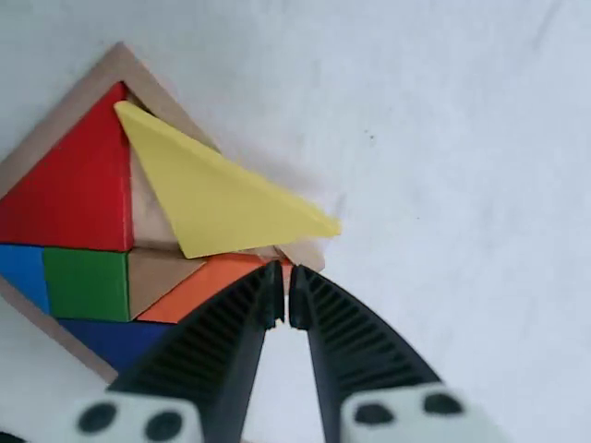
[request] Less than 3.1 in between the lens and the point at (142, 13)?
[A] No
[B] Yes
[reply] [A] No
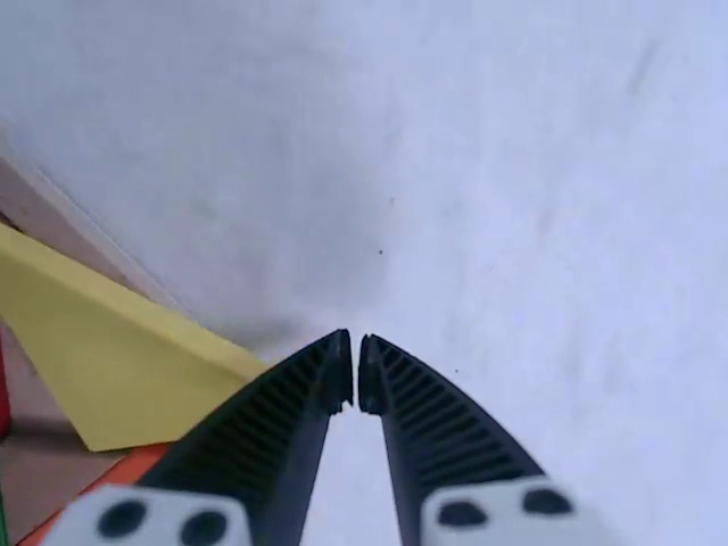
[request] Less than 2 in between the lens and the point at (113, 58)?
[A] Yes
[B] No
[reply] [B] No
